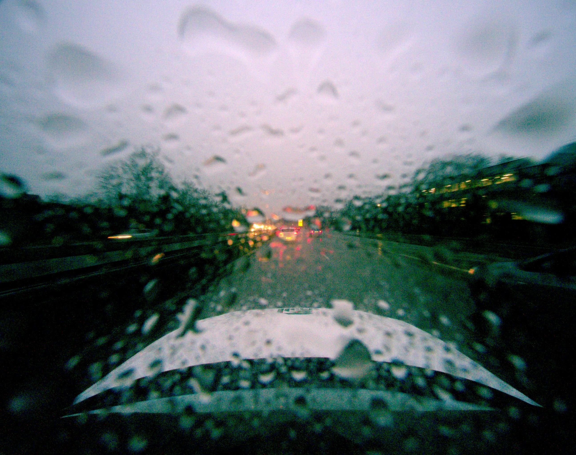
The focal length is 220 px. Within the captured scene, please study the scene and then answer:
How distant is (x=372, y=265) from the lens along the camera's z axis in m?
8.21

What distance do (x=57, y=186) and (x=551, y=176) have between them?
6298 cm

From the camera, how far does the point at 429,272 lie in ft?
22.3

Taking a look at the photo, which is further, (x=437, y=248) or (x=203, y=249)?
(x=437, y=248)

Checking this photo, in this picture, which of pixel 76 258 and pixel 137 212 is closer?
pixel 76 258

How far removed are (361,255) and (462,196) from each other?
24.4 metres

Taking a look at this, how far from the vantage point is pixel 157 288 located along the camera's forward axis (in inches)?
207

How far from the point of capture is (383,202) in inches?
980

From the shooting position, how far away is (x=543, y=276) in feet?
8.75

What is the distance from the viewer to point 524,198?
21439 mm

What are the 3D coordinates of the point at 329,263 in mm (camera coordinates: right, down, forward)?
(1544, 1497, 8875)

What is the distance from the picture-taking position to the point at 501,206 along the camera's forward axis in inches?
925

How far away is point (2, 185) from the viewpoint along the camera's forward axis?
48.6 metres

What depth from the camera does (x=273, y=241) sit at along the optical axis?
19.1 metres

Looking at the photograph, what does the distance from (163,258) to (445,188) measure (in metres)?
32.7

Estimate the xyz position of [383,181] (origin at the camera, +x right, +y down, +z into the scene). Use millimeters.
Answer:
(10094, -4865, 23667)

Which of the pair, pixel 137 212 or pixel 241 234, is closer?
pixel 241 234

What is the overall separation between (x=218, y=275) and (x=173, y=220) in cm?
4379

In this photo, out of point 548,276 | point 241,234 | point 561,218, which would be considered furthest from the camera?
point 561,218

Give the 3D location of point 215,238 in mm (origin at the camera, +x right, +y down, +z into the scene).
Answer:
(-3564, 561, 10078)

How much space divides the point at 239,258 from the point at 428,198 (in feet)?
103

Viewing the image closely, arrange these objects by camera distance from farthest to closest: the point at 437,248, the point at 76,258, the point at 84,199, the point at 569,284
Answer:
the point at 84,199 → the point at 437,248 → the point at 76,258 → the point at 569,284

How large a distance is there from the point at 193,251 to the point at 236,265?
190 cm
